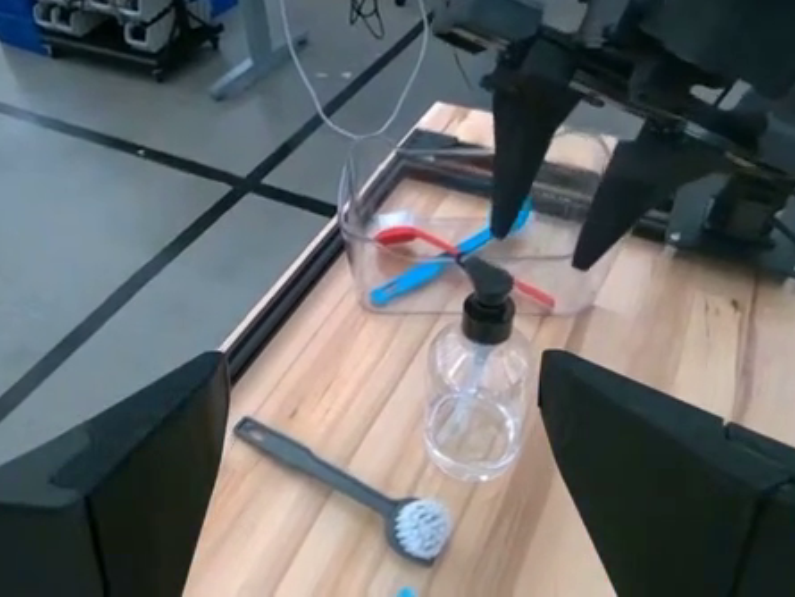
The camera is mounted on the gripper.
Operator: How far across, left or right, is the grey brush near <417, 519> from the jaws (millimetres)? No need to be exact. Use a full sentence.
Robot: For the fingers to line up with the grey brush, the hand should shift 43 mm right.
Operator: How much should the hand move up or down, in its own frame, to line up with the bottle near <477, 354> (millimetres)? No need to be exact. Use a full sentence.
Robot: The gripper's vertical error to the bottle near <477, 354>, expressed in its own frame, is 112 mm down.
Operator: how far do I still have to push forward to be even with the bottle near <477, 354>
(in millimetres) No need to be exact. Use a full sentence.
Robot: For the fingertips to be even with the bottle near <477, 354>, the arm must advance 228 mm.
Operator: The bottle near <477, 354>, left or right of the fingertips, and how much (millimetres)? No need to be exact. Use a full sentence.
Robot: The side-to-side move that centers the gripper on the bottle near <477, 354> is 77 mm right.
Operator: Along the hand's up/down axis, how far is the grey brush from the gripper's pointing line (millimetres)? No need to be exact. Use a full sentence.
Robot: The up/down move of the end effector in its own frame that lines it up with the grey brush is 231 mm down.
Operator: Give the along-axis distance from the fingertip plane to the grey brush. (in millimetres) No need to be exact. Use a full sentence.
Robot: Along the tool axis, the grey brush sits beyond the tool tip by 217 mm.
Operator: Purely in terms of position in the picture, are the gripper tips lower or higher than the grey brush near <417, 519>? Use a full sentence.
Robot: The gripper tips are higher in the picture.
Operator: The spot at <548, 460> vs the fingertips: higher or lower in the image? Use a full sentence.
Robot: The spot at <548, 460> is lower in the image.
